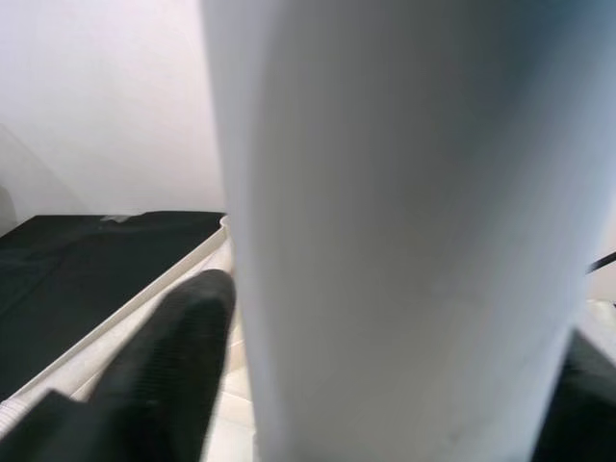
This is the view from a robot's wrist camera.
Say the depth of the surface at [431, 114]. 6 cm.
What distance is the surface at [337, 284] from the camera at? 6 cm.
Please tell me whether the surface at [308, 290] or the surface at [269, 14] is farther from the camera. The surface at [269, 14].
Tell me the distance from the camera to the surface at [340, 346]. 6 cm.
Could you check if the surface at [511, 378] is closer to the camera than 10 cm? Yes.
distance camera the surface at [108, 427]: 6 cm.
